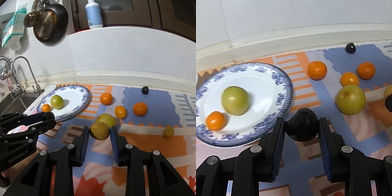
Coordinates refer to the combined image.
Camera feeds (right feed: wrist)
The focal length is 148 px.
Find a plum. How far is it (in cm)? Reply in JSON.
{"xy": [301, 124], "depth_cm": 10.7}
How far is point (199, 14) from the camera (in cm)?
27.2
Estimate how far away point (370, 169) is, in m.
0.062
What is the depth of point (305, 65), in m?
0.346
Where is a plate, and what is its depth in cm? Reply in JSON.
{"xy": [279, 75], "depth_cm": 30.2}
